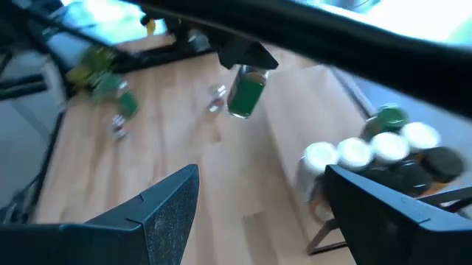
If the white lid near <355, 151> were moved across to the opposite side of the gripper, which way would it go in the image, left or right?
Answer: Left.
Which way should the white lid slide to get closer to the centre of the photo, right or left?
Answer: Left.
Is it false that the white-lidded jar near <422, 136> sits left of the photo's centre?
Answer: Yes.
